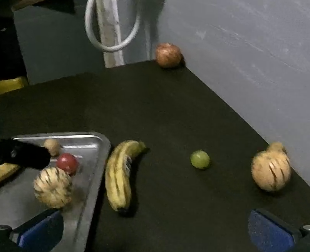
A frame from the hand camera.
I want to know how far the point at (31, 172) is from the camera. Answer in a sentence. Looking through the camera, the point at (31, 172) is about 16.5 inches away.
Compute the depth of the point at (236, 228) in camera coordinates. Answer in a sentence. The camera sees the point at (236, 228) at a depth of 12.3 inches.
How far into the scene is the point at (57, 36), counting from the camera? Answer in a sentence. The point at (57, 36) lies at roughly 48.5 inches from the camera.
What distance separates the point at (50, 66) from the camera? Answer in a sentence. The picture puts the point at (50, 66) at a depth of 50.8 inches.
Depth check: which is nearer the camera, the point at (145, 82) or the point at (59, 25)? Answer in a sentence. Between the point at (59, 25) and the point at (145, 82), the nearer to the camera turns out to be the point at (145, 82).
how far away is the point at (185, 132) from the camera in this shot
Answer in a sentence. The distance between the lens and the point at (185, 132) is 18.7 inches.
